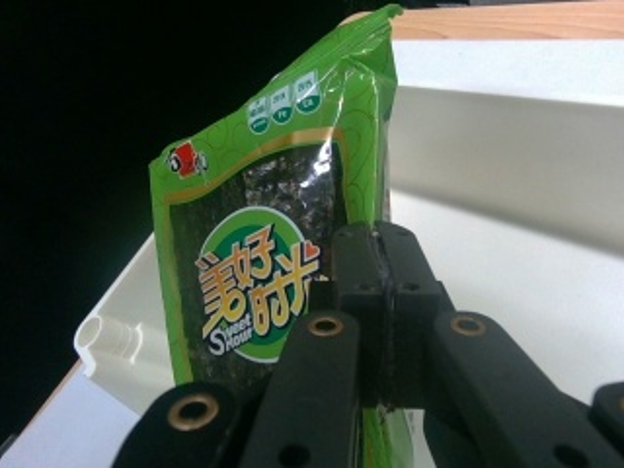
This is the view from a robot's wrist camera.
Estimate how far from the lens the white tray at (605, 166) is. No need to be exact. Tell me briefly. About 154 millimetres.
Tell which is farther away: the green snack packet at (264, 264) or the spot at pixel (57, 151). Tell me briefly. Looks like the spot at pixel (57, 151).
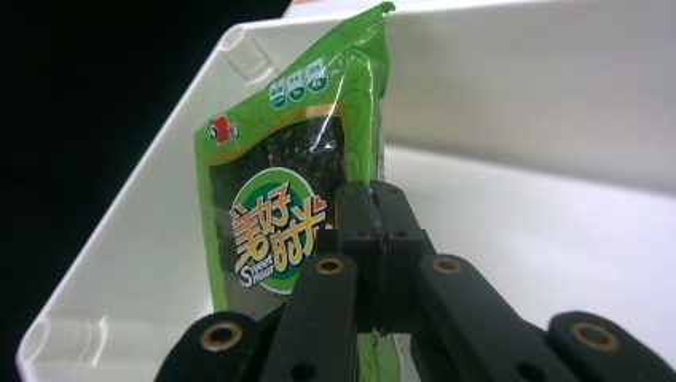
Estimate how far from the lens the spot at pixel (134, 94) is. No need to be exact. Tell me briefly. About 851 millimetres.
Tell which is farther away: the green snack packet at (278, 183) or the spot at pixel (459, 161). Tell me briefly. Looks like the spot at pixel (459, 161).
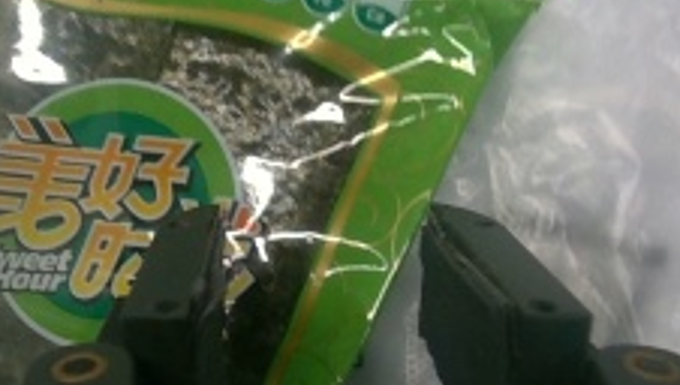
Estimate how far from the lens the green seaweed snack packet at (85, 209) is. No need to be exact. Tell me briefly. About 118 millimetres.
